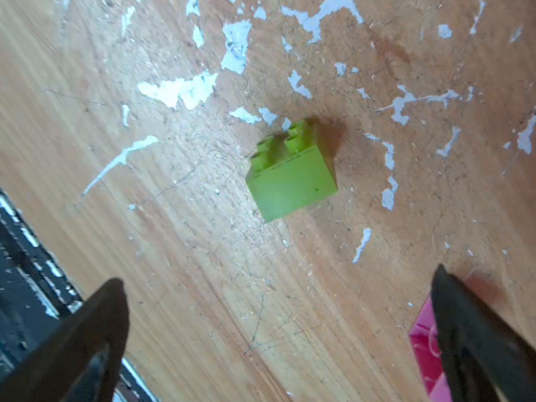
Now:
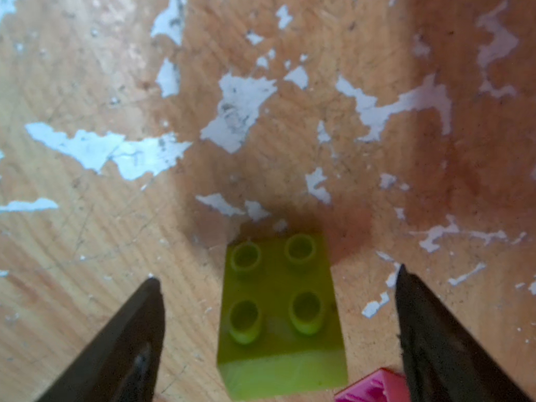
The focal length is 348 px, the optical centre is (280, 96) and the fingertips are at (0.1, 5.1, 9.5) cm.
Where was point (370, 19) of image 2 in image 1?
out of view
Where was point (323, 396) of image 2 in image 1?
[396, 331]
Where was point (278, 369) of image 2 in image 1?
[282, 175]
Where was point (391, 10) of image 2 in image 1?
out of view
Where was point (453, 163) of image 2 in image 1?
[378, 41]
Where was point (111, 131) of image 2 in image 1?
[177, 77]
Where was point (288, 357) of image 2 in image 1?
[285, 163]
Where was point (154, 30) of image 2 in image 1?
[187, 12]
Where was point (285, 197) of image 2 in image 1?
[281, 99]
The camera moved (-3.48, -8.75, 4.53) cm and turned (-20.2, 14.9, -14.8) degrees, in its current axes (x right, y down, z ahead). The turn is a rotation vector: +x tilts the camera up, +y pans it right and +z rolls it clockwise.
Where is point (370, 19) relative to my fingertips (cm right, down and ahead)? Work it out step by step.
Same point in image 1: out of view, so can't triangulate
Depth by eye ≈ 7.8 cm
Right of the camera = (x - centre x) × depth / focal length = (370 - 280) × 7.8 / 348 = 2.0 cm
Down from the camera = (y - centre y) × depth / focal length = (19 - 96) × 7.8 / 348 = -1.7 cm
From the fingertips = (right, down, depth) - fingertips = (2.0, -1.7, 7.8) - (0.1, 5.1, 9.5) = (1.9, -6.8, -1.7) cm
Would the fingertips close on that exact spot? no
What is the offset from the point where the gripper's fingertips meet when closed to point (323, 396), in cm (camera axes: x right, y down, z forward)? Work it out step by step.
Same point in image 1: (396, 331)
Lens distortion: small
Without the rotation = (396, 331) rotated by (20.2, -14.9, 14.8) degrees = (254, 185)
Shift in y = 185 - 396 = -211 px
Pixels from centre = 185 - 96 = 89 px
Depth = (focal length × move down - pixels from centre × move ahead) / shift = (348 × (-8.75) - 89 × 4.53) / (-211) = (-3045 - 403.17) / (-211) = -3448.17 / (-211) = 16.3 cm
Right of the camera ≈ 2.0 cm
Down from the camera ≈ 13.1 cm
From the fingertips = (right, down, depth) - fingertips = (2.0, 13.1, 16.3) - (0.1, 5.1, 9.5) = (1.9, 8.0, 6.8) cm
Would the fingertips close on that exact spot? no
